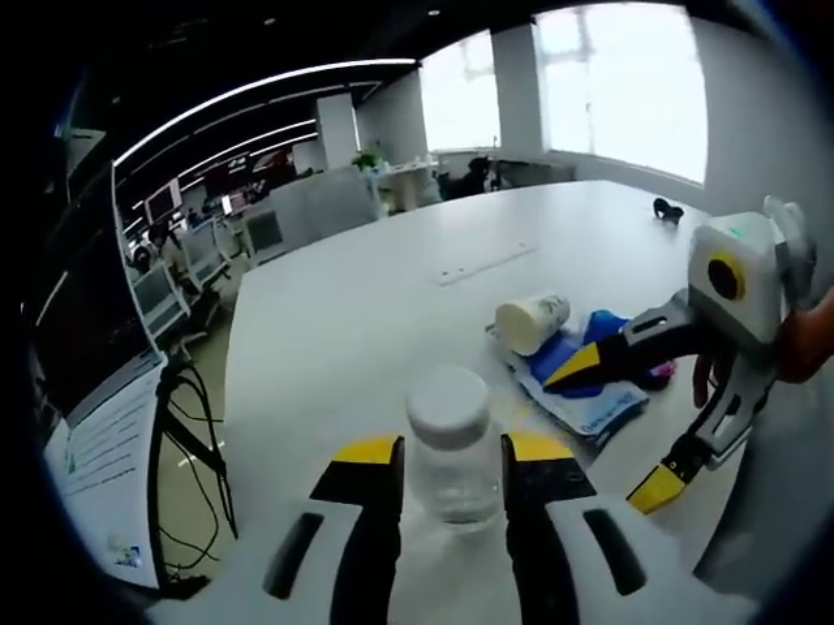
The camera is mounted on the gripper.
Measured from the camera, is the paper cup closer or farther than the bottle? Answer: farther
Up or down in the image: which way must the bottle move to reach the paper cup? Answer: up
